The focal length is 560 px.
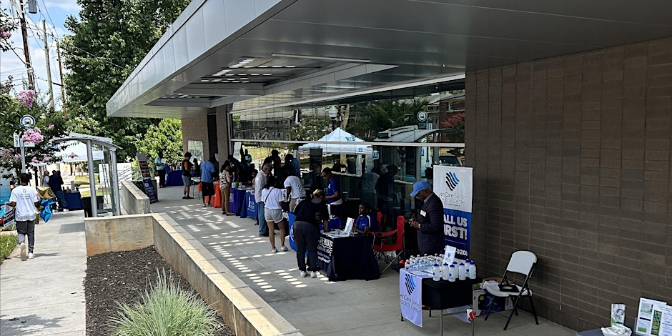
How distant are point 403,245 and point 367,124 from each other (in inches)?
136

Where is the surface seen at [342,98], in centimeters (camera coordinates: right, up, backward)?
(17, 170, -1354)

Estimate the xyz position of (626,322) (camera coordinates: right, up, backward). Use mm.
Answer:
(3172, -1689, -6066)

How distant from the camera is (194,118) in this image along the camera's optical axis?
93.6 ft

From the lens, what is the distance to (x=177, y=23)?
25.1 ft

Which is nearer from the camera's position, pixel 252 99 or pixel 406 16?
pixel 406 16

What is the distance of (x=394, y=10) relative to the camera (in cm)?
423

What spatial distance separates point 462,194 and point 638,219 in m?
2.56

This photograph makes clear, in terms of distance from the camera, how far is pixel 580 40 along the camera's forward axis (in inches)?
221

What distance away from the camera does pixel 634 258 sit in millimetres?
6004

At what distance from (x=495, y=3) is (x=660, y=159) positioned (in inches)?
117

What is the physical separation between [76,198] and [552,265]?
18977 mm

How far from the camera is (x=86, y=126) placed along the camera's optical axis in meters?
36.1

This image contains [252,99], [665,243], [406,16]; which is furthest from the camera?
[252,99]

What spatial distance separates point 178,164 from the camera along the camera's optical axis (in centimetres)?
3828

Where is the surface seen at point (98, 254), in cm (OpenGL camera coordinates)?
(-529, -192, -1238)

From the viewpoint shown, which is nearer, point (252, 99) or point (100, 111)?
point (252, 99)

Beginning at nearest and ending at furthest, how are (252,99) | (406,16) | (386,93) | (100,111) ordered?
(406,16)
(386,93)
(252,99)
(100,111)

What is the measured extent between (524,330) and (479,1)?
4.63 m

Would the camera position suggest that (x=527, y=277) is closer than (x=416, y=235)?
Yes

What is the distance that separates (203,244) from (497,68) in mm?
7693

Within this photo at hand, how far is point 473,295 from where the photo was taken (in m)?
6.77

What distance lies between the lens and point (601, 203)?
20.9 feet
